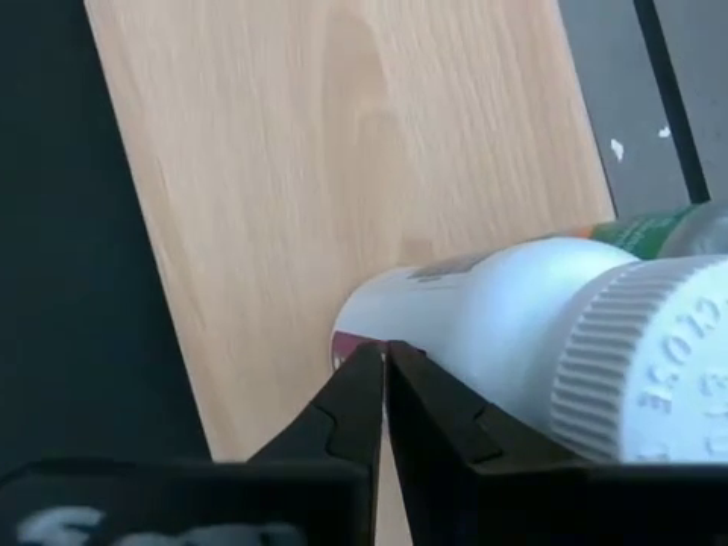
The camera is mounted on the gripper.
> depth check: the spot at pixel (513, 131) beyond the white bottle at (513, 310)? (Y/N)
Y
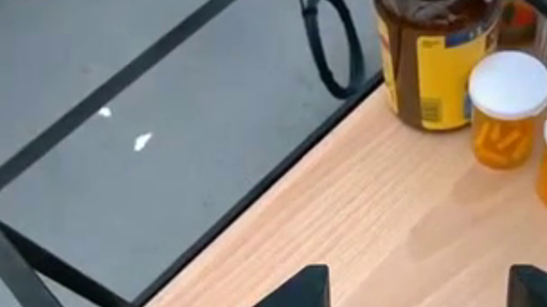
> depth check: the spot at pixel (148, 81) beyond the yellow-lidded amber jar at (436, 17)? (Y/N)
Y
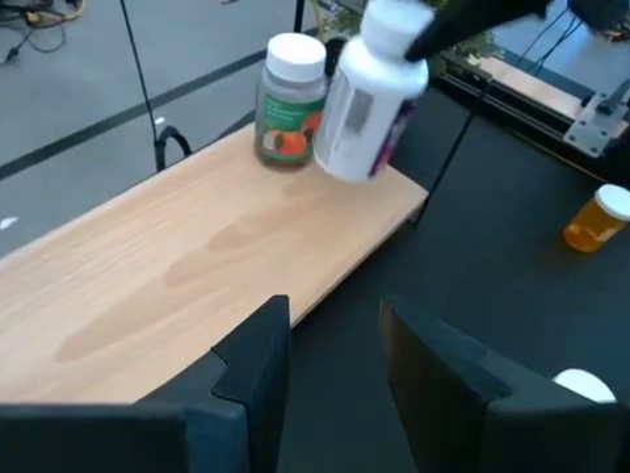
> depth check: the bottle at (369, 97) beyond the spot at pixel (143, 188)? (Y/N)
N
